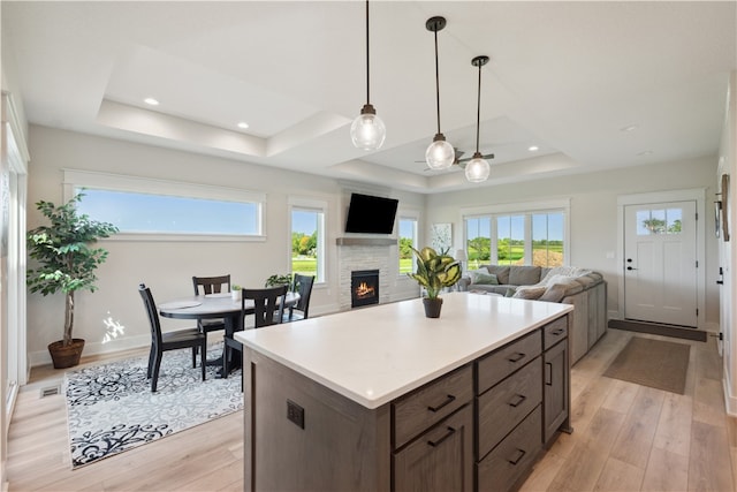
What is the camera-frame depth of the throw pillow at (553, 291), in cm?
352.7
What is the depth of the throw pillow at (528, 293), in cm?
365.1
